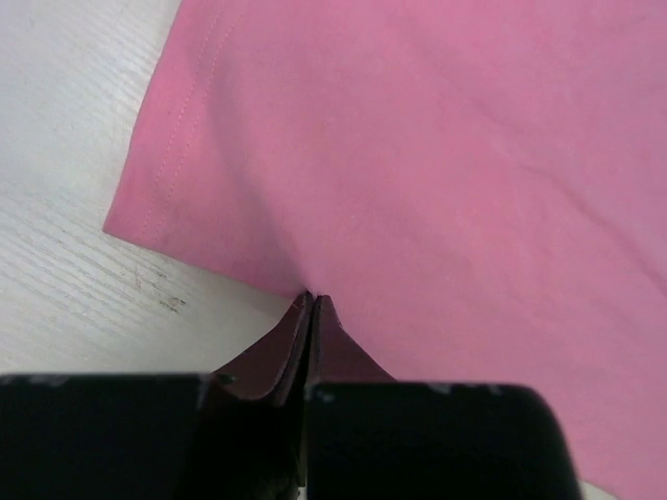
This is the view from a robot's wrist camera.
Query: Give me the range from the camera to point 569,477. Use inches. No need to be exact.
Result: Somewhere near 1 in.
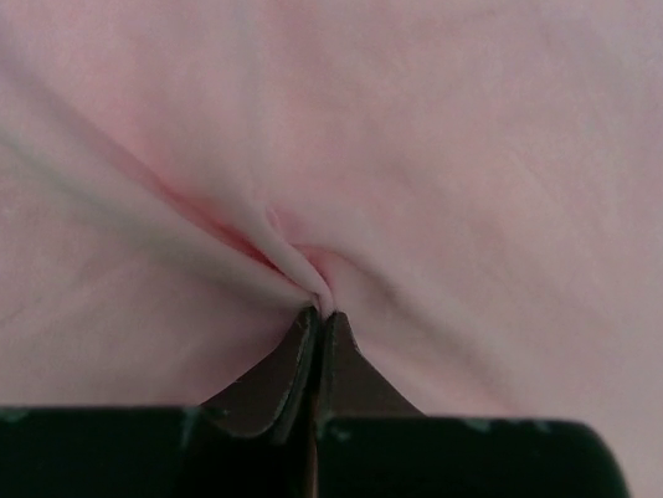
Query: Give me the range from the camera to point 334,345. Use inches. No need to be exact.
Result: Somewhere near 4 in.
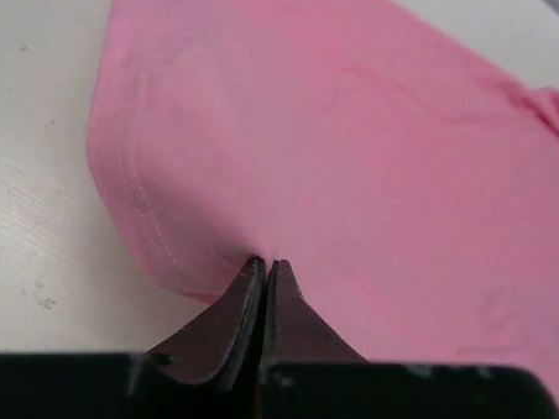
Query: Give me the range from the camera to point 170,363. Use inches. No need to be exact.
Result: Somewhere near 3 in.
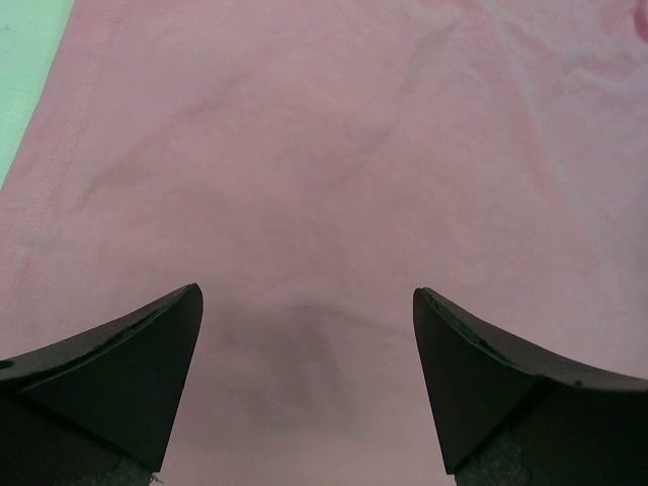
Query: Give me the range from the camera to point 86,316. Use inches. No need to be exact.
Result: Somewhere near 8 in.
